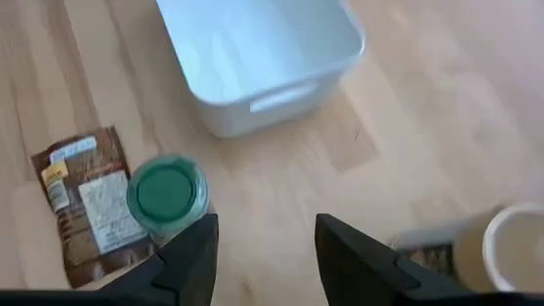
<question>If the image were mistakenly rotated a full 360 degrees, which side of centre would the flat dark brown packet @ (x=93, y=204) land on, left or right?
[A] left
[B] right</question>
<answer>[A] left</answer>
<question>Hooking the green lid @ (x=165, y=192) and towing it rightward across the picture would take it which way, away from the centre or toward the centre?
[A] toward the centre
[B] away from the centre</question>
<answer>[A] toward the centre</answer>
